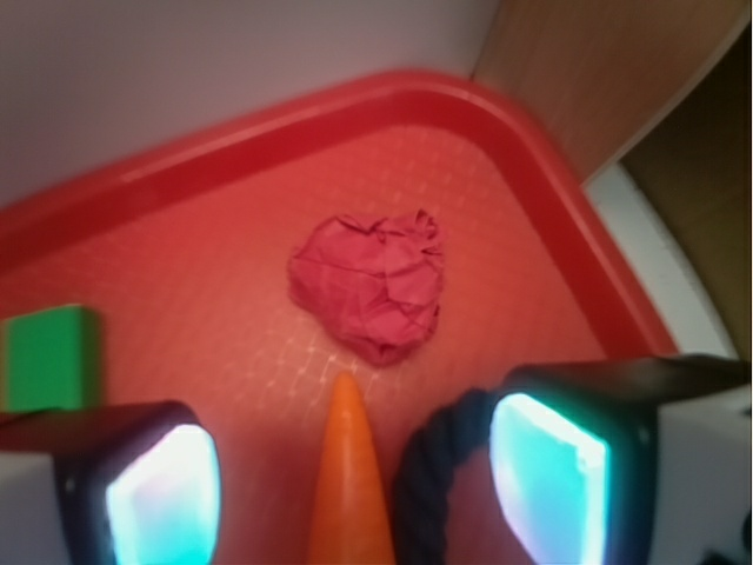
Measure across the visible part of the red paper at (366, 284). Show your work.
Physical size ~ 4.8 cm
Opposite edges: (361, 217), (372, 364)
Size in the image = sqrt((372 - 361)**2 + (364 - 217)**2) = 147 px
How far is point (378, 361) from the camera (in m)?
0.127
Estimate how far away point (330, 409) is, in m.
0.122
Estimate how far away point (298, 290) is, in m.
0.125
